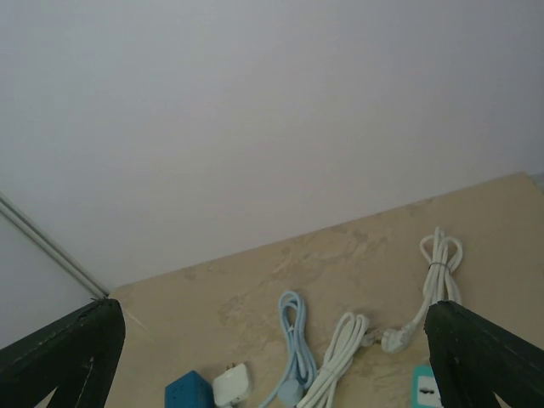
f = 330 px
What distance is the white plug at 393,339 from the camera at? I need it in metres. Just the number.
0.473
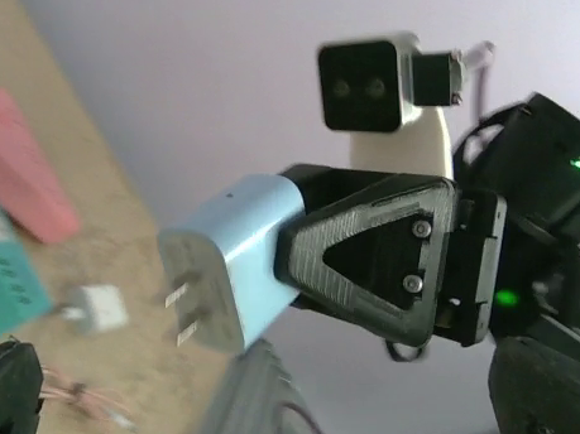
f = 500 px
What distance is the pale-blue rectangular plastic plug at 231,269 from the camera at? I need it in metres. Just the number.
0.137
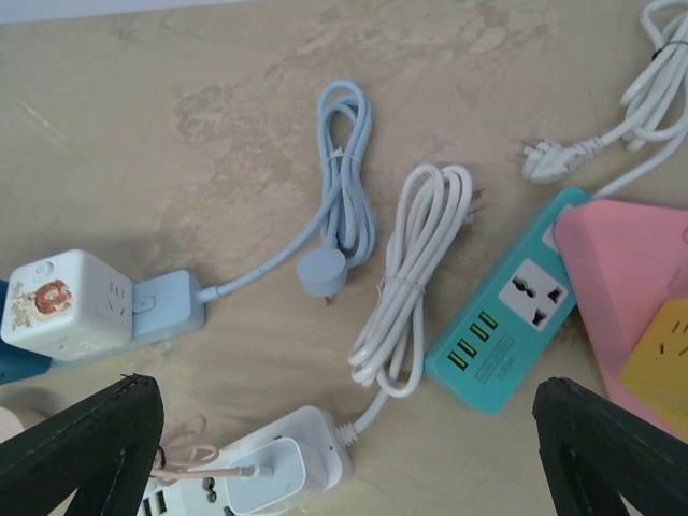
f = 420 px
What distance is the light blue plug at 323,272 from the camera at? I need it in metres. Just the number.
0.297
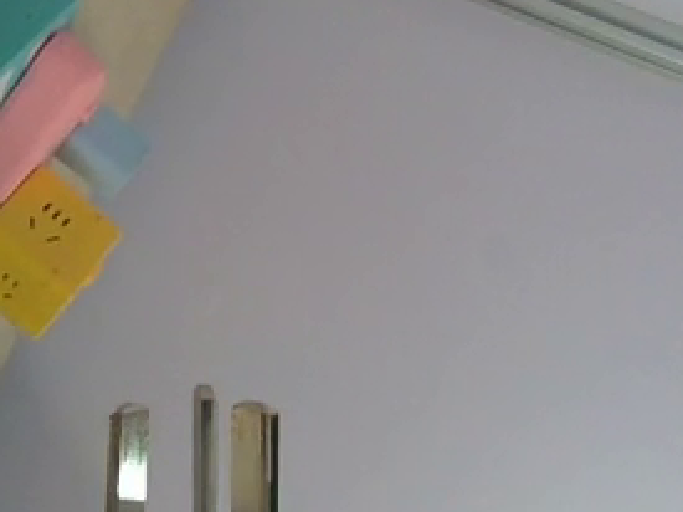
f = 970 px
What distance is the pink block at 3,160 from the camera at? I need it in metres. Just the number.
0.484
